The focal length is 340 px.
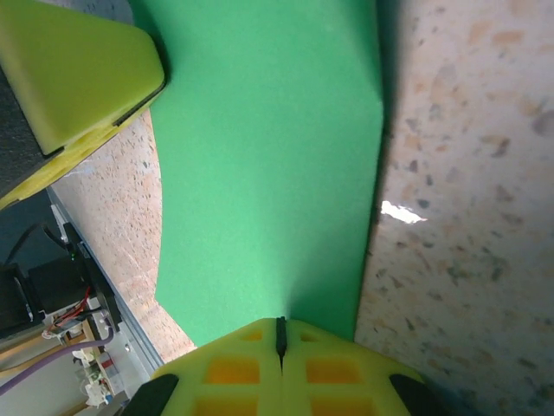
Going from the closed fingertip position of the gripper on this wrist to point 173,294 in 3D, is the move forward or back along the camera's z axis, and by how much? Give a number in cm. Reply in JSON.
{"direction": "forward", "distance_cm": 8.3}

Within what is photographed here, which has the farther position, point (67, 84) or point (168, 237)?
point (168, 237)

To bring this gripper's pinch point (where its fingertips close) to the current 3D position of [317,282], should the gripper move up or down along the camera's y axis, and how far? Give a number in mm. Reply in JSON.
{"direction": "up", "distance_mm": 18}

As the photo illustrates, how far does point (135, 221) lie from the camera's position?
0.192 meters

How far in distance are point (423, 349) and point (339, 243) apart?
0.079 feet

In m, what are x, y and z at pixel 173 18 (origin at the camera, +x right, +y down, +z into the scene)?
(-0.027, -0.049, 0.086)

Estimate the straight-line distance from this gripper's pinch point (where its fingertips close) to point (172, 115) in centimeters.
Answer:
7.5

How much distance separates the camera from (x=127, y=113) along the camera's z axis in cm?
10.1

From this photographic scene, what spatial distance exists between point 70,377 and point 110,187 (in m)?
3.324

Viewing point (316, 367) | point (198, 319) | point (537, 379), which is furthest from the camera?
point (198, 319)

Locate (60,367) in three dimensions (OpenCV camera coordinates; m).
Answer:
(-1.765, 1.264, 2.712)

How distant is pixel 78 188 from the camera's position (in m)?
0.327

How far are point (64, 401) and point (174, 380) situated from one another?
3.580 m

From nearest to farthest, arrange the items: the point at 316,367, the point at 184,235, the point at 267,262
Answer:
1. the point at 316,367
2. the point at 267,262
3. the point at 184,235

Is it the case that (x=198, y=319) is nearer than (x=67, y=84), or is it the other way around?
(x=67, y=84)

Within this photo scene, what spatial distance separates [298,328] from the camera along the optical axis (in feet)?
0.270

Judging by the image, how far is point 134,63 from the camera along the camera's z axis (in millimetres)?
90

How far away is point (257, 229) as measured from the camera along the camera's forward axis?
0.291ft

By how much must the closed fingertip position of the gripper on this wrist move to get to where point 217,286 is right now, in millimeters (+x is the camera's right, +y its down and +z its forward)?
(-24, -7, 32)

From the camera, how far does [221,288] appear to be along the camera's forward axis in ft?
0.401

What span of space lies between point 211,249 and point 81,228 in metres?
0.377

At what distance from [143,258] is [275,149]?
0.165 meters

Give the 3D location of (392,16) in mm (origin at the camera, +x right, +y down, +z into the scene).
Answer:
(16, -26, 46)

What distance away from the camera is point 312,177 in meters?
0.066

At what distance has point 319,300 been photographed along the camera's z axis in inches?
3.08

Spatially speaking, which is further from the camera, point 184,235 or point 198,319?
point 198,319

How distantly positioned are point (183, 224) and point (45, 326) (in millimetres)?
394
